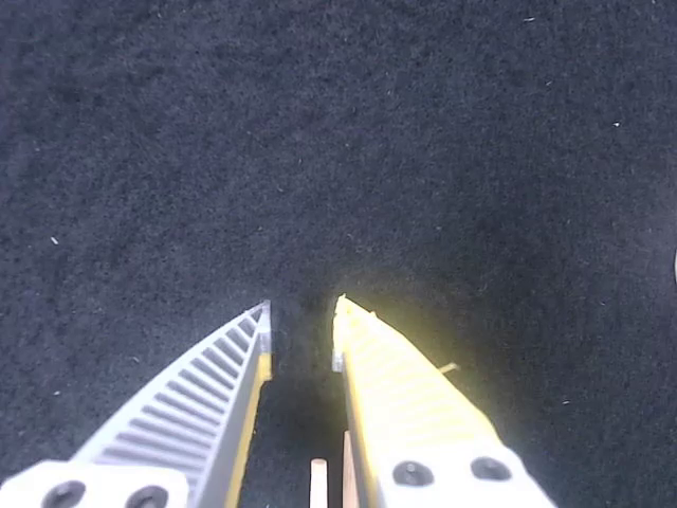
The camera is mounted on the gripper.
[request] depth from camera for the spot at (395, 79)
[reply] Approximately 15.4 cm.
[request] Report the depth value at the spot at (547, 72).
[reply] That's 16.4 cm.
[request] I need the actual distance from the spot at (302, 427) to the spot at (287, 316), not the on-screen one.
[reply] Around 3.3 cm, point to point.
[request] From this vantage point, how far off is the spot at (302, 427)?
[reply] The depth is 14.4 cm.
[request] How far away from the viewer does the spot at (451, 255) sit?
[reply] Roughly 15.5 cm.
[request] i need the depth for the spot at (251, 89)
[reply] That's 14.7 cm.
